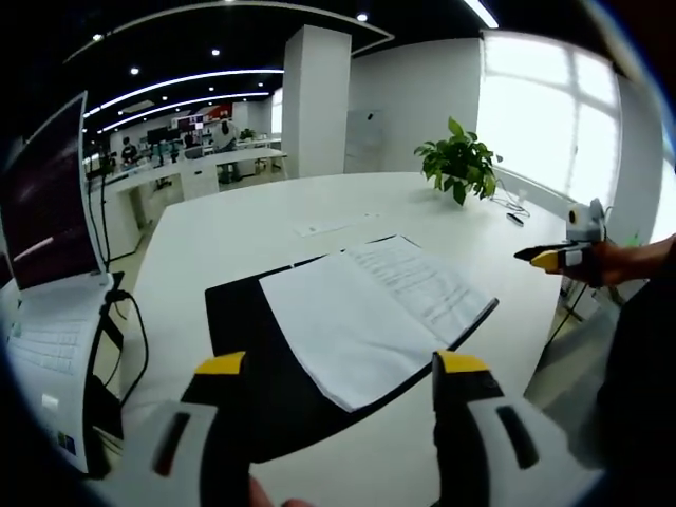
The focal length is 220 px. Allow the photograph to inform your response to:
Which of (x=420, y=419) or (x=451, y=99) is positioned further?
(x=451, y=99)

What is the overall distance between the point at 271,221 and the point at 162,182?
18.660 feet

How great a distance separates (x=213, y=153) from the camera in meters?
3.51

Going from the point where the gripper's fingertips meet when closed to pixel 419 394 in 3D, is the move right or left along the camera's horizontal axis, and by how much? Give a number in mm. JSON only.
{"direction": "right", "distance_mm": 96}

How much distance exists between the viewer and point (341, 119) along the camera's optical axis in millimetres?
2691

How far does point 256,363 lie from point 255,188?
87.6 centimetres

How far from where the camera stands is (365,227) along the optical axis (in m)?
0.63

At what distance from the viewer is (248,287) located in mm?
387

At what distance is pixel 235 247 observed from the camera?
19.85 inches

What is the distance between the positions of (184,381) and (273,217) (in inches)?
21.46

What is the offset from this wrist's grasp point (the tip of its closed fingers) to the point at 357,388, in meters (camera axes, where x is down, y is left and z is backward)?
(0.105, -0.017, -0.120)

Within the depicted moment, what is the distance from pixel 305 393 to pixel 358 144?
3.73 m

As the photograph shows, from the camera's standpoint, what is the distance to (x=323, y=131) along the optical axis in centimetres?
264.8

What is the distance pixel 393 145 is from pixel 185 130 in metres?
4.18

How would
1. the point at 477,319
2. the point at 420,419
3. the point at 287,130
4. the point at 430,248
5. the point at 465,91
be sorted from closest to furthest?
the point at 420,419, the point at 477,319, the point at 430,248, the point at 465,91, the point at 287,130

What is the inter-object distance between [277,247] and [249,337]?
26.1 centimetres

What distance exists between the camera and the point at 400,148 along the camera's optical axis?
9.236ft

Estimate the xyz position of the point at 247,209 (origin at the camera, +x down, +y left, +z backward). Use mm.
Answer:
(-155, 328, -726)

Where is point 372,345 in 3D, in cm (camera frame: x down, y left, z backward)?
(12.8, -4.4, -28.9)

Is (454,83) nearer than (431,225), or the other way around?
(431,225)

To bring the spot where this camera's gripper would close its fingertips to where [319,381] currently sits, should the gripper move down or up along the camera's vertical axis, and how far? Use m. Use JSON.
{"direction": "down", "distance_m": 0.100}

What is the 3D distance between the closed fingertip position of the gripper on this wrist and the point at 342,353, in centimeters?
18.2

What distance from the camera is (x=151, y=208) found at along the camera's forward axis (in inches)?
111.42

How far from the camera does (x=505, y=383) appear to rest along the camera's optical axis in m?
0.22

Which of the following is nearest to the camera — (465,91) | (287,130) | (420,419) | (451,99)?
(420,419)

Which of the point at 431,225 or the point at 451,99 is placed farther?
the point at 451,99

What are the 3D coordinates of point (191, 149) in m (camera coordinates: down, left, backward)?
(-1.742, 2.491, -2.805)
